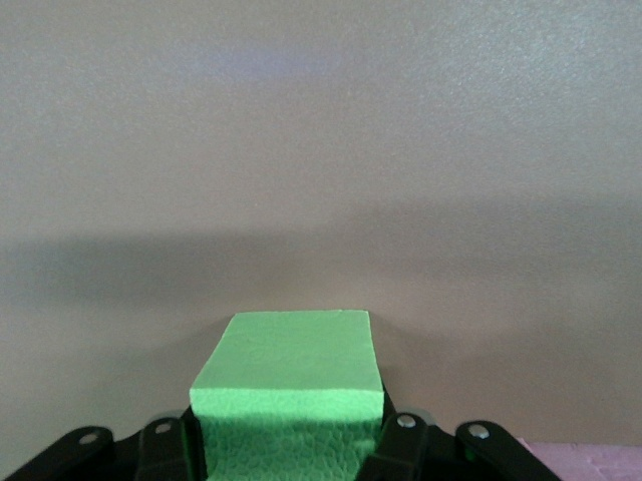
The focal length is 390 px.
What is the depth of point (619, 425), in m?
0.17
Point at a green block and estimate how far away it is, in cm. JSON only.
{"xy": [286, 396], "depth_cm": 11.4}
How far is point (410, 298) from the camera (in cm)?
16.7
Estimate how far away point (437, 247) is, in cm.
16.1
